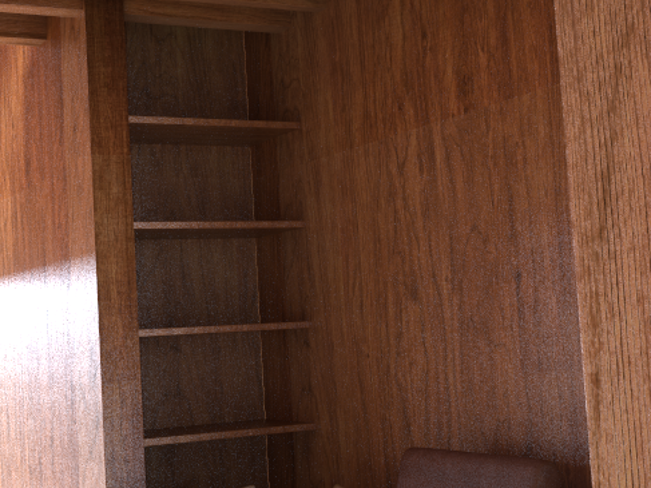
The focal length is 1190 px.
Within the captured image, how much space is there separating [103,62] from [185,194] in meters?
0.76

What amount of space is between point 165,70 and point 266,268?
89 cm

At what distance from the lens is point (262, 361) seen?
4.80 metres

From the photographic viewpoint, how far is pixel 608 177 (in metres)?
0.81

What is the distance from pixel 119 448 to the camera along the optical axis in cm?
402

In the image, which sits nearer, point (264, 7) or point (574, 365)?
point (574, 365)

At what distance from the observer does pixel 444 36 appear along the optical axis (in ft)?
12.2

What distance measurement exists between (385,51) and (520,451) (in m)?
1.41

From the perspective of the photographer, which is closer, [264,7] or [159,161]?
[264,7]

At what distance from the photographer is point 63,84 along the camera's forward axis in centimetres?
432

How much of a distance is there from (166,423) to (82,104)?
128 cm

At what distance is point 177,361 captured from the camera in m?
4.61

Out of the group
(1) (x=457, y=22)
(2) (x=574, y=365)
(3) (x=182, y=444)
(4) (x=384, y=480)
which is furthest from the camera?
(3) (x=182, y=444)

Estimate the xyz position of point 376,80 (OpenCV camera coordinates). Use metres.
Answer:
(0.17, -0.56, 4.06)

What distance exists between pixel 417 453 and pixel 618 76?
111 inches

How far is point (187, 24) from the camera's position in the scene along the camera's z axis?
442 centimetres

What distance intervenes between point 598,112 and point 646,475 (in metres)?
0.24

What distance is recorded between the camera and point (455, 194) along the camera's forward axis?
3690 mm

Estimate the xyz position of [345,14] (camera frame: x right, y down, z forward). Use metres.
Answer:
(0.07, -0.82, 4.22)

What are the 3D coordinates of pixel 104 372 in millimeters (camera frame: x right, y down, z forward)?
(-756, 440, 4023)

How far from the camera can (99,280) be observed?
159 inches

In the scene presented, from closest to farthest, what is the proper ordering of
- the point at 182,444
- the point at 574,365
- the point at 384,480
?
the point at 574,365
the point at 384,480
the point at 182,444

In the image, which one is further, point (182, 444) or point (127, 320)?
point (182, 444)
